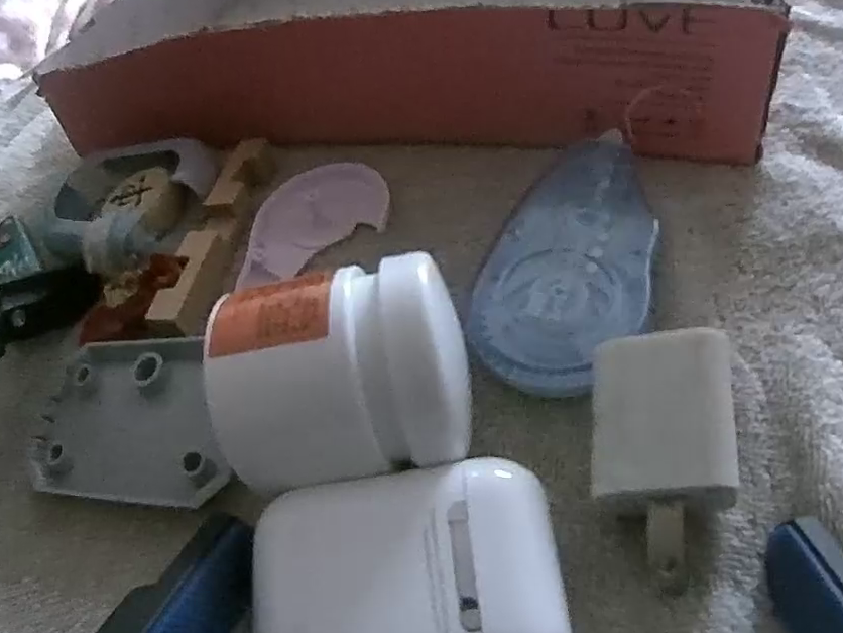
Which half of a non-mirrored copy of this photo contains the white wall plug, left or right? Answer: right
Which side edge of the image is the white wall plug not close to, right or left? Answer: left
